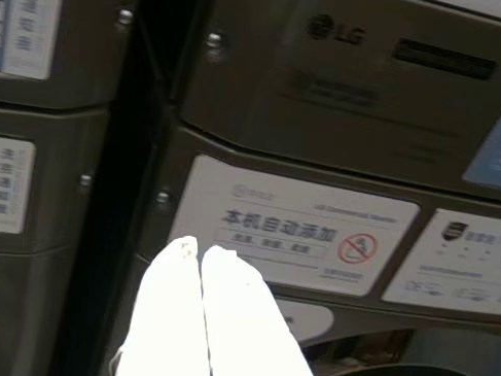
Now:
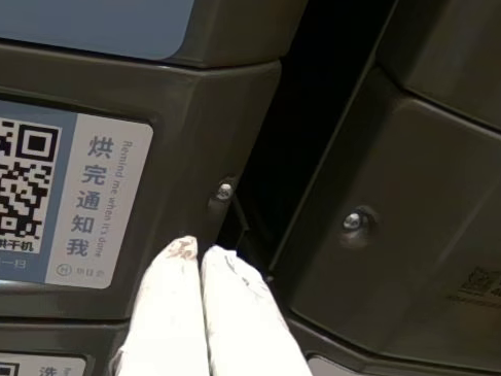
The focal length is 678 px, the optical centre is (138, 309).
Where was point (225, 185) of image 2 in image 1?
[125, 11]
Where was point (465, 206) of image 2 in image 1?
[280, 19]
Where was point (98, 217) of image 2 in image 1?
[36, 20]
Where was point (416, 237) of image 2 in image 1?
[253, 47]
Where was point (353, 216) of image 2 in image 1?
[213, 37]
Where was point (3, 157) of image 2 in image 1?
out of view
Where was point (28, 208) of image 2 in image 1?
out of view
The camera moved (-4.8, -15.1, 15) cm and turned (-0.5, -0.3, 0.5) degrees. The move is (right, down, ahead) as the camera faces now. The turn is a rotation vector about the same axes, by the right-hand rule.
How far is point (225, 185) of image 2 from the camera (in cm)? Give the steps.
In image 1: (125, 11)
Lens distortion: small
Corrected for the turn = (125, 11) rotated by (0.5, 0.3, -0.5) degrees = (126, 4)
Parallax in y = 4 − 185 = -181 px
Pixels from centre = 4 − 309 = -305 px
Depth = (focal length × move down − pixels from centre × move ahead) ÷ parallax = (678 × (-15.1) − (-305) × 15) ÷ (-181) = (-10237.8 − (-4575)) ÷ (-181) = -5662.8 ÷ (-181) = 31.3 cm
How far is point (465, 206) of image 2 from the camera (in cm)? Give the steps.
In image 1: (280, 19)
Lens distortion: small
Corrected for the turn = (280, 19) rotated by (0.5, 0.3, -0.5) degrees = (282, 10)
Parallax in y = 10 − 206 = -196 px
Pixels from centre = 10 − 309 = -299 px
Depth = (focal length × move down − pixels from centre × move ahead) ÷ parallax = (678 × (-15.1) − (-299) × 15) ÷ (-196) = (-10237.8 − (-4485)) ÷ (-196) = -5752.8 ÷ (-196) = 29.4 cm
